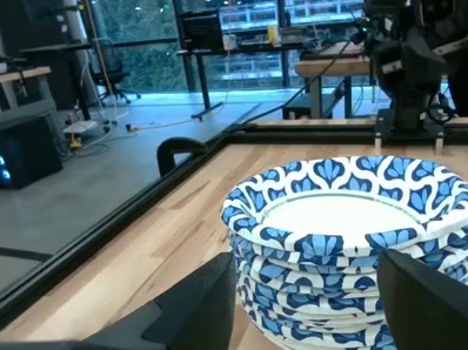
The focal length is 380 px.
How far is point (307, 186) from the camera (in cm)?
35.5
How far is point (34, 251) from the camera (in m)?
2.124
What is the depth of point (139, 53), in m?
4.315
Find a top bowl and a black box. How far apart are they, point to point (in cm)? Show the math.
Top bowl: pixel (353, 207), depth ≈ 32.8 cm
Black box: pixel (19, 146), depth ≈ 304.3 cm
Difference in the image plane ≈ 213.7 cm
Depth difference = 304.3 - 32.8 = 271.5 cm
Total distance = sqrt(difference in the image plane^2 + depth difference^2) = sqrt(213.7^2 + 271.5^2) = 345.5 cm
